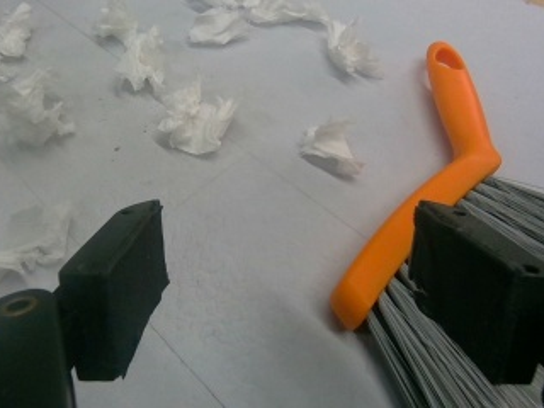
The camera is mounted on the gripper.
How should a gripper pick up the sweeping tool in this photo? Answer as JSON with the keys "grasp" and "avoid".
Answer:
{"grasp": "the orange handle", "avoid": "the grey bristles"}
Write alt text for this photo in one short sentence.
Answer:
Black gripper jaws reach over a pale surface with crumpled white paper pieces and an orange-handled brush with grey bristles.
From this vantage point, how far off is the point at (230, 157)?
Answer:
The camera is separated from the point at (230, 157) by 19.2 centimetres.
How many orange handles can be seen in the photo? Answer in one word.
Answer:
One
